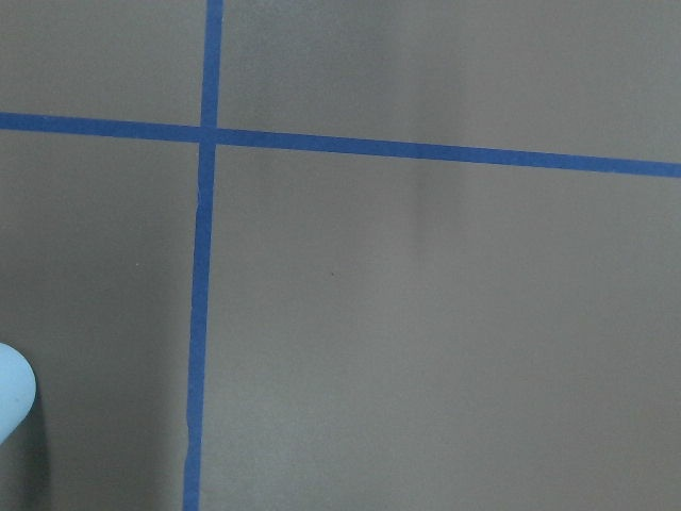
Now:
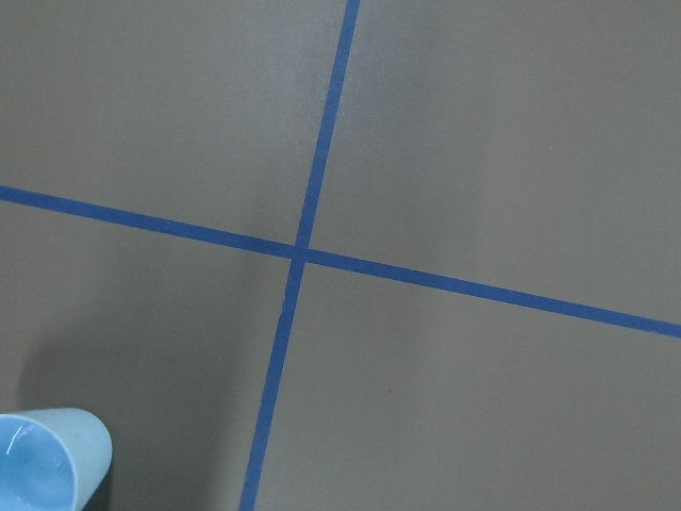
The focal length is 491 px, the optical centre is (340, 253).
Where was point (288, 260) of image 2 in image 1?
[196, 144]
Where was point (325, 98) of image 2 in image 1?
out of view
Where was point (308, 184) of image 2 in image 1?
[203, 51]
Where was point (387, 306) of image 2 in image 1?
[317, 181]
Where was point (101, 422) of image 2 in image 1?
[15, 350]
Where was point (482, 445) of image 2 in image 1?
[438, 315]
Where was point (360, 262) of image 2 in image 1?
[279, 136]
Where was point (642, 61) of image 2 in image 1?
out of view
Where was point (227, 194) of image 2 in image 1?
[108, 75]
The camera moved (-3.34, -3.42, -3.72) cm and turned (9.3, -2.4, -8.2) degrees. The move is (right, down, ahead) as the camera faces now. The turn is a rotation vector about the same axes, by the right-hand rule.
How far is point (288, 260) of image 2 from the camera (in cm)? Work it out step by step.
Same point in image 1: (196, 144)
Lens distortion: small
With the camera's turn undone = (196, 144) rotated by (-9.3, 2.4, 8.2) degrees = (232, 209)
Shift in x = 232 - 288 = -56 px
Pixels from centre = 232 - 340 = -108 px
Depth = (focal length · move right - pixels from centre · move ahead) / shift = (491 · (-3.34) - (-108) · (-3.72)) / (-56) = (-1639.94 - 401.76) / (-56) = -2041.7 / (-56) = 36.5 cm
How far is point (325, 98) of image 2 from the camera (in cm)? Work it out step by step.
Same point in image 1: out of view, so can't triangulate
Depth ≈ 37.9 cm
